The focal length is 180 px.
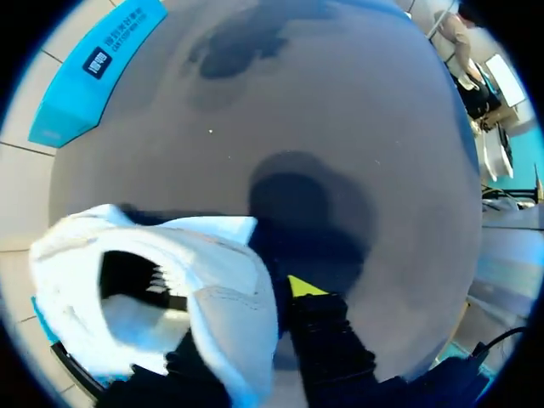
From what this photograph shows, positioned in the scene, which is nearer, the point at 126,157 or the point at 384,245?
the point at 384,245

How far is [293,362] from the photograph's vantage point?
0.143 m

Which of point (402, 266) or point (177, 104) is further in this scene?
point (177, 104)

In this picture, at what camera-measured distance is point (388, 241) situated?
141 mm

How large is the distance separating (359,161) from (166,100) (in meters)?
0.227

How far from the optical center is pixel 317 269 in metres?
0.146

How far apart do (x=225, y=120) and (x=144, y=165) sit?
10.4cm

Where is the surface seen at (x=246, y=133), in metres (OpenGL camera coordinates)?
(-0.022, 0.068, -0.153)

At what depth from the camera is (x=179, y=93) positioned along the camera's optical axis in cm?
16.1

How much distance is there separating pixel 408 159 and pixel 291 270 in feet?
0.533

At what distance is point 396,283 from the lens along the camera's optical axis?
5.48 inches

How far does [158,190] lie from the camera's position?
0.158 meters

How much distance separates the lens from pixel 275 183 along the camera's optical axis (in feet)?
0.493

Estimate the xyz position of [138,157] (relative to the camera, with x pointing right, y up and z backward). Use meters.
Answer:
(-0.154, 0.059, -0.162)

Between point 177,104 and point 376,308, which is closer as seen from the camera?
point 376,308

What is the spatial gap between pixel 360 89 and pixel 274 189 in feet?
0.488

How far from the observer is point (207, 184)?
0.154 meters

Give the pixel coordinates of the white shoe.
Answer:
(225, 272)
